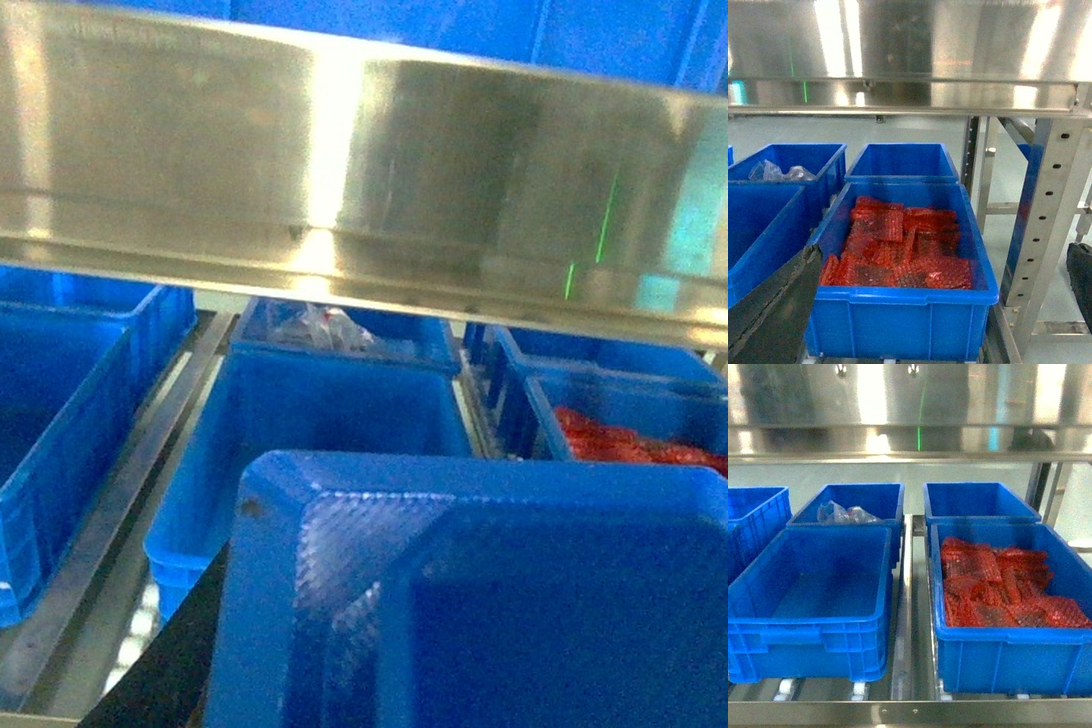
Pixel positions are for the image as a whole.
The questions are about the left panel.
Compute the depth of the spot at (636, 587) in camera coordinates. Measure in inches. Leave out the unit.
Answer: 2.7
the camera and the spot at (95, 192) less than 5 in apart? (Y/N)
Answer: N
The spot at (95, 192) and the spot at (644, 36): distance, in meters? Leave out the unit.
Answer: 0.239
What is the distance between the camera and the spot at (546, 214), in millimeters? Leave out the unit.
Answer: 243
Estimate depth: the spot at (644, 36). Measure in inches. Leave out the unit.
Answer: 10.4
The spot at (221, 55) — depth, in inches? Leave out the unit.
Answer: 8.4
